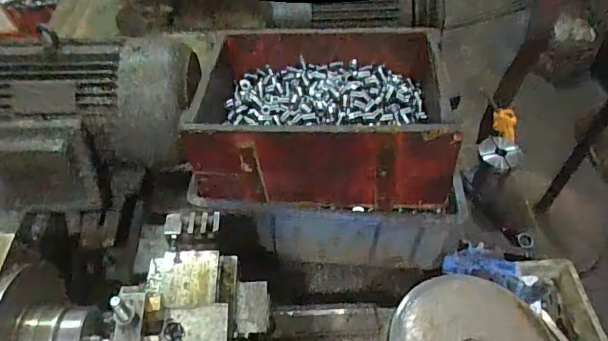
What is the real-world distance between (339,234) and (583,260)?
4.632 feet

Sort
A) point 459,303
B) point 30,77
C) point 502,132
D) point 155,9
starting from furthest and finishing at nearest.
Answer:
point 155,9, point 502,132, point 30,77, point 459,303

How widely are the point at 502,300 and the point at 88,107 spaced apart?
23.05 inches

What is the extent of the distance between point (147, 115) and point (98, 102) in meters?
0.064

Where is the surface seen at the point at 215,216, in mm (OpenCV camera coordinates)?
(-113, 60, 599)

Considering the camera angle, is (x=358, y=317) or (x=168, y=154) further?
(x=168, y=154)

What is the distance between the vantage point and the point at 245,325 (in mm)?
546

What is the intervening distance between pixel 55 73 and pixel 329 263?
1.581ft

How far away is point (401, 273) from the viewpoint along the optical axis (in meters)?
0.753

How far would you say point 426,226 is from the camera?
68.9cm

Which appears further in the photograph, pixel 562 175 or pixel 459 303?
pixel 562 175

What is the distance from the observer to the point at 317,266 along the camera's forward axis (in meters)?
0.744

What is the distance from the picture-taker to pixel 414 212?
670 millimetres

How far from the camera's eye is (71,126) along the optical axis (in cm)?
58.5

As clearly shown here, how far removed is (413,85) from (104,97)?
45.5 centimetres

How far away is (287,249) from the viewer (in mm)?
741

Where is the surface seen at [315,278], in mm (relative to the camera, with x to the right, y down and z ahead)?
(18, 174, 750)

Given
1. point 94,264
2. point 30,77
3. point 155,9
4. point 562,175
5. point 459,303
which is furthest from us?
point 562,175

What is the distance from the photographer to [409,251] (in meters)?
0.730

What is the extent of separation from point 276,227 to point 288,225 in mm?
20

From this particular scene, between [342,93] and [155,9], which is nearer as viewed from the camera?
[342,93]

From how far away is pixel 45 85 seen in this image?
62.3 cm

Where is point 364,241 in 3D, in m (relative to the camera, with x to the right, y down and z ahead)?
(0.093, 0.108, 0.714)
